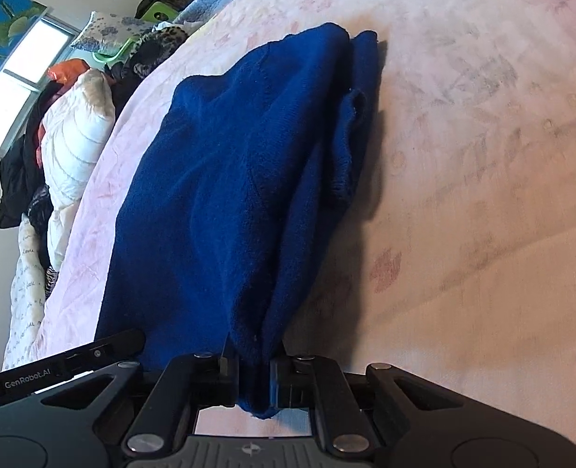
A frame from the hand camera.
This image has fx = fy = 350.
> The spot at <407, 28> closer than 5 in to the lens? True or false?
False.
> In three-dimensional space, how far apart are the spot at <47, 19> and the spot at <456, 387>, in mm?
2909 mm.
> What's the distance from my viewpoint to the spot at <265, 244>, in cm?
13.4 cm.
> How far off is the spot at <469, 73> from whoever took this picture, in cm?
15.2 cm.
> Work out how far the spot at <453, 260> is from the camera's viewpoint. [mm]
130 mm.
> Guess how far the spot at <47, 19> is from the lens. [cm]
173.3 cm.
